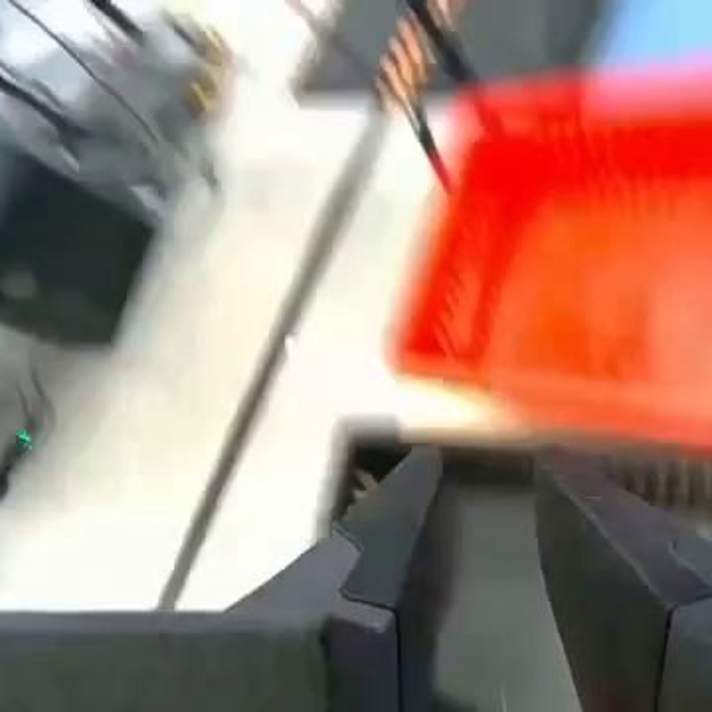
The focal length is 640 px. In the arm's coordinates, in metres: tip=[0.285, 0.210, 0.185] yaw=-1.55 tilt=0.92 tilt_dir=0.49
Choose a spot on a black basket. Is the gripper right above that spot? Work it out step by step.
Black basket: at (685, 483)
Going straight down, the gripper lands at: (707, 582)
Gap right in the picture ~ 0.015 m, ignoring height (the point only appears left of the landing spot because of the viewpoint)
Gap up in the picture ~ 0.016 m
Picture right, in the arm's axes = (cos(yaw), sin(yaw)) = (cos(-1.55), sin(-1.55)) = (0.021, -1.000)
Picture up, in the arm's axes = (-sin(yaw), cos(yaw)) = (1.000, 0.021)
Move = gap right * picture right + gap up * picture up = 0.015 * (0.021, -1.000) + 0.016 * (1.000, 0.021) = (0.016, -0.015) m
Goal = tip + move = (0.285, 0.210) + (0.016, -0.015) = (0.301, 0.195) m
Distance to move = sqrt(0.016**2 + (-0.015)**2) = 0.022 m
Lined up (within 0.02 m)? 0.022 >= 0.02, so no
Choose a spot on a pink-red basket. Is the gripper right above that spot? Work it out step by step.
Pink-red basket: at (667, 258)
Going straight down, the gripper lands at: (707, 582)
Gap right in the picture ~ 0.017 m, ignoring height (the point only appears left of the landing spot because of the viewpoint)
Gap up in the picture ~ 0.114 m
Picture right, in the arm's axes = (cos(yaw), sin(yaw)) = (cos(-1.55), sin(-1.55)) = (0.021, -1.000)
Picture up, in the arm's axes = (-sin(yaw), cos(yaw)) = (1.000, 0.021)
Move = gap right * picture right + gap up * picture up = 0.017 * (0.021, -1.000) + 0.114 * (1.000, 0.021) = (0.114, -0.015) m
Goal = tip + move = (0.285, 0.210) + (0.114, -0.015) = (0.399, 0.195) m
Distance to move = sqrt(0.114**2 + (-0.015)**2) = 0.115 m
Lined up (within 0.02 m)? 0.115 >= 0.02, so no
